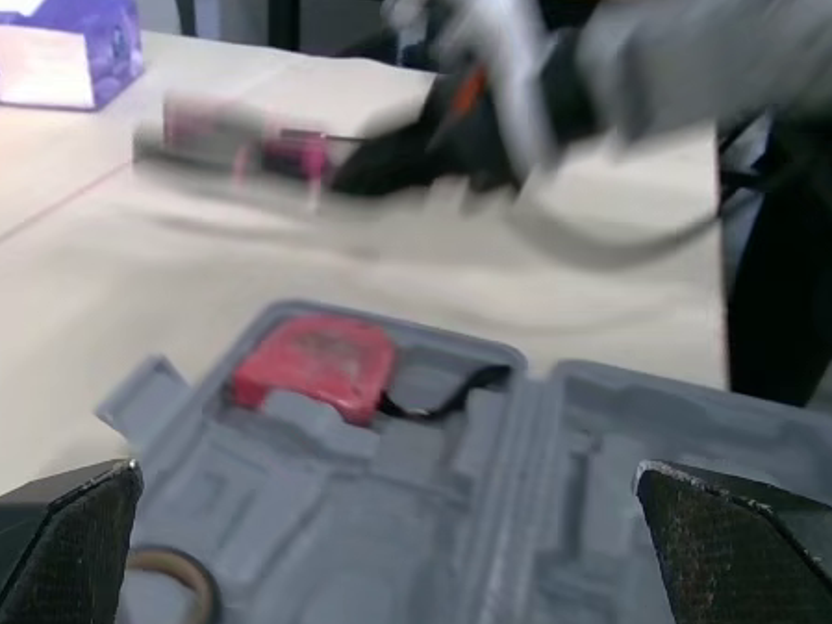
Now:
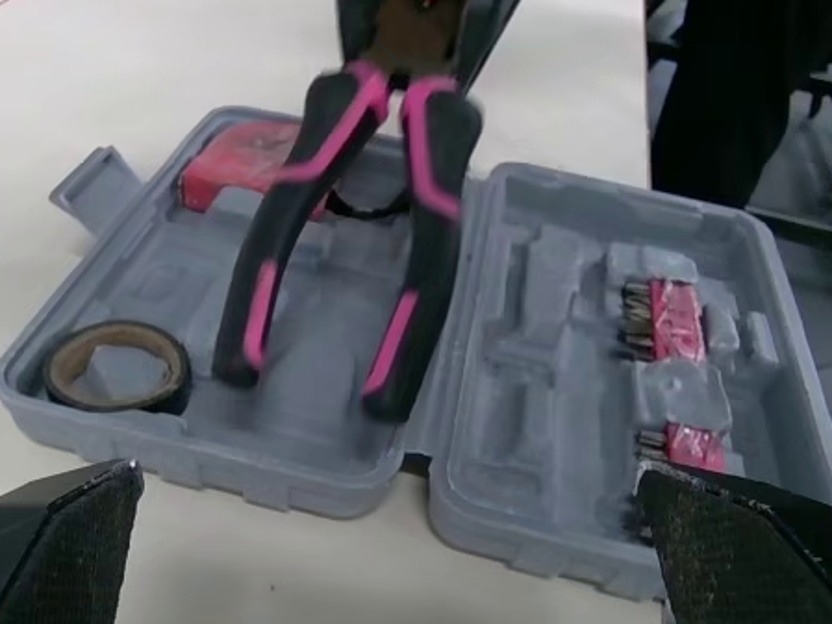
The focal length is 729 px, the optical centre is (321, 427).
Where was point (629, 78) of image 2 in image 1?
[700, 250]
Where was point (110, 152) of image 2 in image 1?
[161, 360]
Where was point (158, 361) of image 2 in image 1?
[188, 594]
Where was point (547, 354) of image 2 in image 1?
[609, 587]
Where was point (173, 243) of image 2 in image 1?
[217, 450]
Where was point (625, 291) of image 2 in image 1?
hidden
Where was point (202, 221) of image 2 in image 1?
[250, 424]
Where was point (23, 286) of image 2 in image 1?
hidden
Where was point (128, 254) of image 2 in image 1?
[170, 465]
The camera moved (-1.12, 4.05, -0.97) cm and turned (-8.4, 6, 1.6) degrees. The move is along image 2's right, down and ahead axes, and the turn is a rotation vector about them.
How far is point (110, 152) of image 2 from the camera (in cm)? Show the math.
Match in image 1: (161, 360)
Lens distortion: small
Corrected for the turn = (161, 360) rotated by (8.4, -6, -1.6) degrees = (70, 252)
Shift in y = 252 − 152 = 100 px
Pixels from centre = 252 − 427 = -175 px
Depth = (focal length × move down − pixels from centre × move ahead) / shift = (729 × 4.05 − (-175) × (-0.97)) / 100 = (2952.45 − 169.75) / 100 = 2782.7 / 100 = 27.8 cm
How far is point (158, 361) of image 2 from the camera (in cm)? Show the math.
Match in image 1: (188, 594)
Lens distortion: small
Corrected for the turn = (188, 594) rotated by (8.4, -6, -1.6) degrees = (115, 492)
Shift in y = 492 − 361 = 131 px
Pixels from centre = 492 − 427 = 65 px
Depth = (focal length × move down − pixels from centre × move ahead) / shift = (729 × 4.05 − 65 × (-0.97)) / 131 = (2952.45 − (-63.05)) / 131 = 3015.5 / 131 = 23.0 cm
